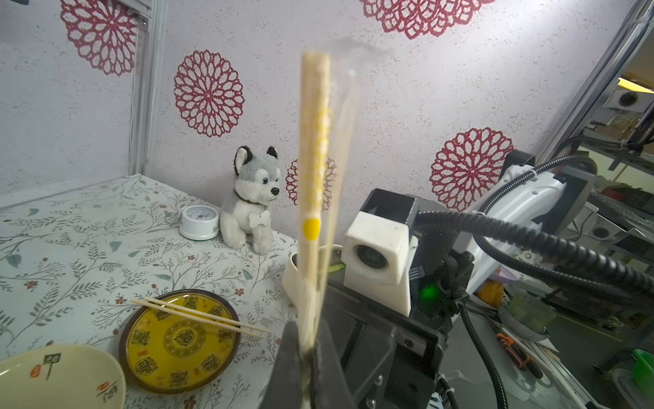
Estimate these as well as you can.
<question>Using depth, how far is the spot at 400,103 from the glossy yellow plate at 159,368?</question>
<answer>Somewhere around 66.8 centimetres.</answer>
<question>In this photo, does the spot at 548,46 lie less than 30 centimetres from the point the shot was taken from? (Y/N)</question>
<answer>N.</answer>
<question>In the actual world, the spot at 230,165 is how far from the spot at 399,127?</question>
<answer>My estimate is 49.2 centimetres.</answer>
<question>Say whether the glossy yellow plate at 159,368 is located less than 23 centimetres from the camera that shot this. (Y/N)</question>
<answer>N.</answer>
